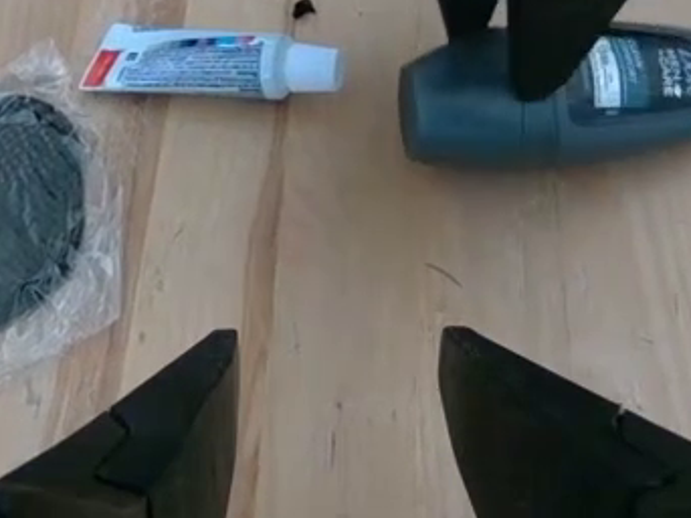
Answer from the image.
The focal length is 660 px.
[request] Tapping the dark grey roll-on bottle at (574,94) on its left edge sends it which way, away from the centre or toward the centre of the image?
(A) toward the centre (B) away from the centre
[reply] (B) away from the centre
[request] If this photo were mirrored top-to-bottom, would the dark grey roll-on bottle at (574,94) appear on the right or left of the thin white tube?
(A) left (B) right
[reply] (B) right
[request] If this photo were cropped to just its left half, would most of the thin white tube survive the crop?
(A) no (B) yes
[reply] (B) yes
